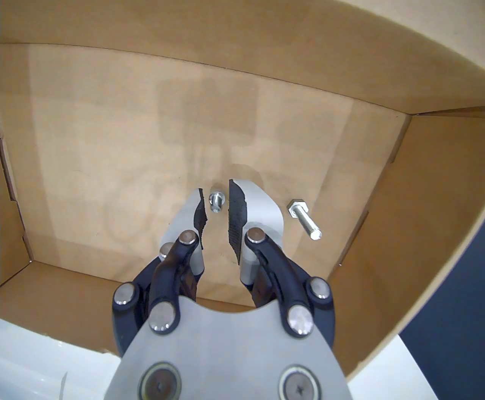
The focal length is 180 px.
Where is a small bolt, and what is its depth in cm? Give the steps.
Location: (216, 202)
Opposite edges: (217, 190), (217, 212)
Span in pixels = 212 - 190 = 22 px
Physical span ≈ 1.6 cm
Depth = focal length * physical span / span in pixels = 180 * 1.6 / 22 = 13.1 cm
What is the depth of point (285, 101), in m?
0.114
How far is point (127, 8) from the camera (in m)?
0.067
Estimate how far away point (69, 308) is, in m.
0.153
